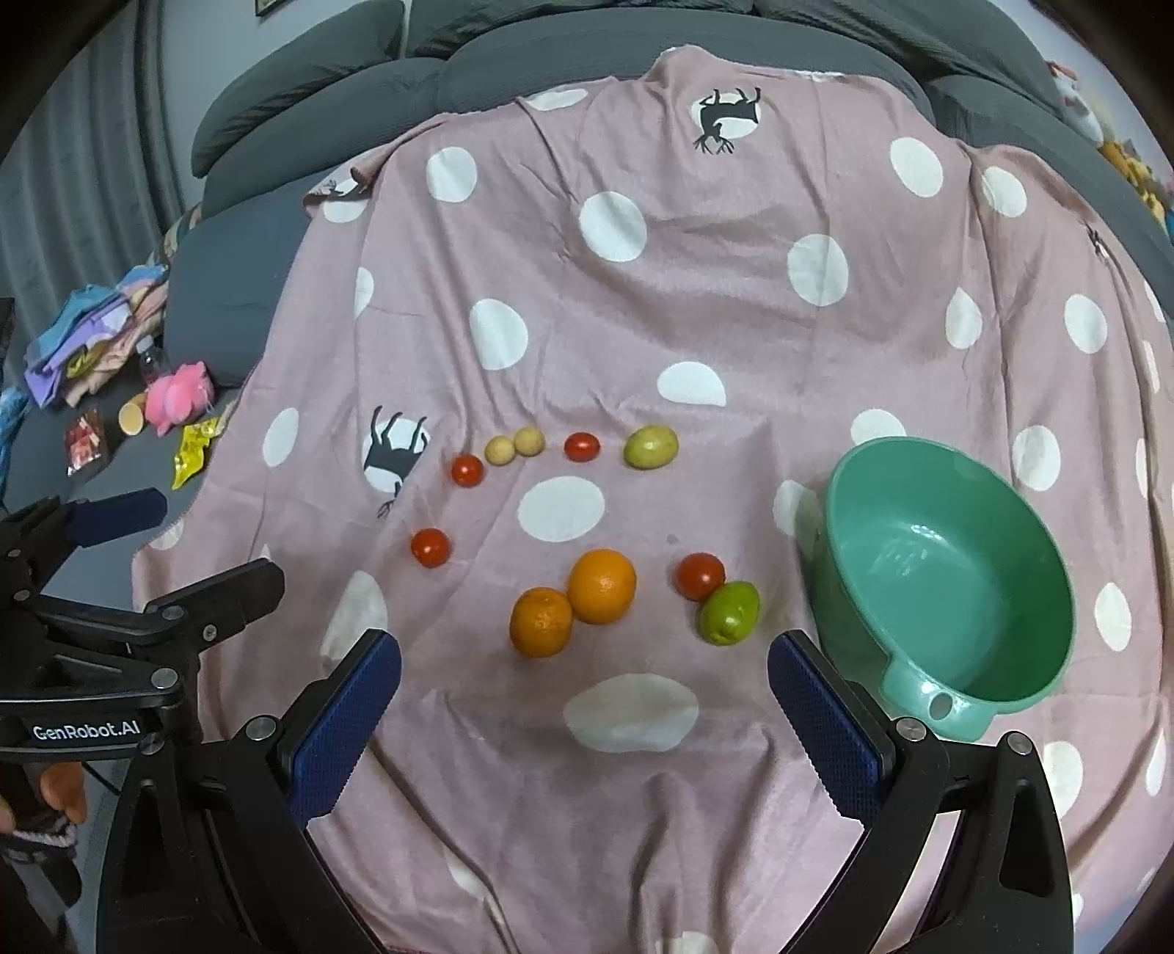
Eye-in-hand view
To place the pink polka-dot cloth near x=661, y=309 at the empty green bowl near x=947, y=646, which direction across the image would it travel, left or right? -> right
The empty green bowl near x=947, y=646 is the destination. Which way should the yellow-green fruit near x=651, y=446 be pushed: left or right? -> right
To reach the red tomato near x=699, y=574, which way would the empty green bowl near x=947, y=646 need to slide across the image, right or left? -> left
